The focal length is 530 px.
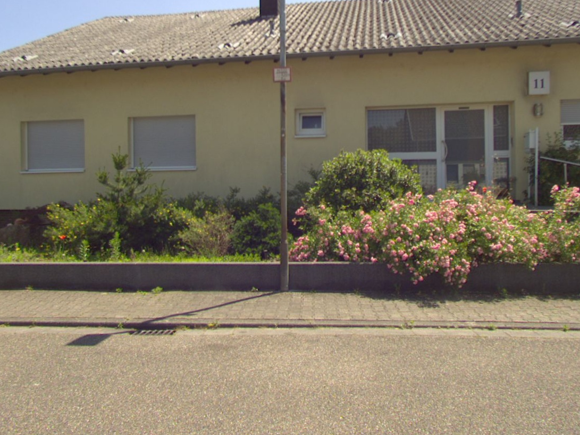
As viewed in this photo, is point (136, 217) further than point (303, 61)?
No

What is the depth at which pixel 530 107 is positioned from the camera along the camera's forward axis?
10.5 m

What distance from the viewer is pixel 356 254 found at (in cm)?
749

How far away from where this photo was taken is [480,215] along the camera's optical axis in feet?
23.9

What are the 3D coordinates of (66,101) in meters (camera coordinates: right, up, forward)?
(-5.27, 2.65, 12.15)

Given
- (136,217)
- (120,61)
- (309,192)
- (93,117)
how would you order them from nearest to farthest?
(136,217) < (309,192) < (120,61) < (93,117)

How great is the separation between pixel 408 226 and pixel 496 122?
5.22 m

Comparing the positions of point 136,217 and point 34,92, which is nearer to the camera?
point 136,217

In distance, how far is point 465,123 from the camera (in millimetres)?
11231

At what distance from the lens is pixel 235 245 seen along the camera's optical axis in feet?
28.0

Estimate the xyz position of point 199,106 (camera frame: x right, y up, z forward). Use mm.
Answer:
(-2025, 2404, 11617)

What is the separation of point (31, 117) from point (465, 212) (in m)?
10.1

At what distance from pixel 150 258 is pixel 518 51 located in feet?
26.5

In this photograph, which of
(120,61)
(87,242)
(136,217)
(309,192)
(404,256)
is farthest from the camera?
(120,61)

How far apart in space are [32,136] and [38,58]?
1.87m

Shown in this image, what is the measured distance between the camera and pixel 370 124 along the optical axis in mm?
11521

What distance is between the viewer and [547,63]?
411 inches

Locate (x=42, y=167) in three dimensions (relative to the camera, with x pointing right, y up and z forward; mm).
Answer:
(-5972, 1171, 12533)

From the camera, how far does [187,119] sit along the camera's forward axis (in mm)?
11877

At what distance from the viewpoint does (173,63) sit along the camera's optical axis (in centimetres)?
1084

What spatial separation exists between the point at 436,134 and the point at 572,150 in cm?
252

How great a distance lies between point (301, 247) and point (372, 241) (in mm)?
1066

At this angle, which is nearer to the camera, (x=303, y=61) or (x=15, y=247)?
(x=15, y=247)
